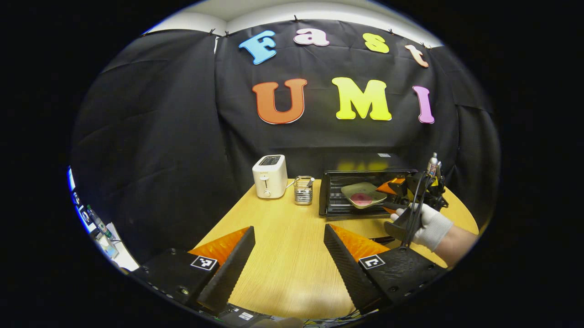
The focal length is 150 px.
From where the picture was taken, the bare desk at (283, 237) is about 392 millimetres away.
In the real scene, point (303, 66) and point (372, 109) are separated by 463 millimetres, point to point.
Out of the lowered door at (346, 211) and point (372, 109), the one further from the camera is point (372, 109).
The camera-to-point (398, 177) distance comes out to 346 millimetres.
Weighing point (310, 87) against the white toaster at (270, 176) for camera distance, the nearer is the white toaster at (270, 176).
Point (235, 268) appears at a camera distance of 79 millimetres.
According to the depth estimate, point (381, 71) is 547 millimetres from the camera.
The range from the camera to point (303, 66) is 620 millimetres.
